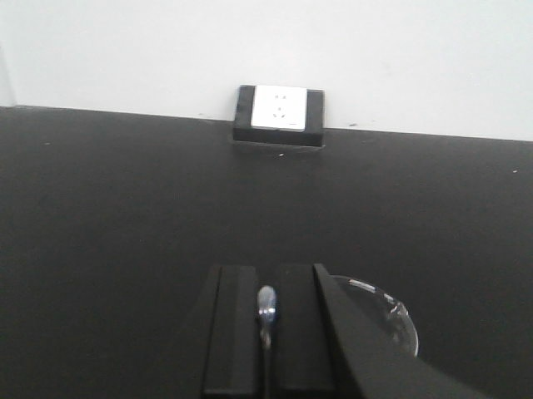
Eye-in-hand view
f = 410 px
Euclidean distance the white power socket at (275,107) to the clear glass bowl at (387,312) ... 40.5 centimetres
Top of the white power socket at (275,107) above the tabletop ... 6.6 centimetres
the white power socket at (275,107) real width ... 8.6 centimetres
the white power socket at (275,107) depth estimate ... 67.2 centimetres
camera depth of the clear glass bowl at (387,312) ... 35.7 centimetres
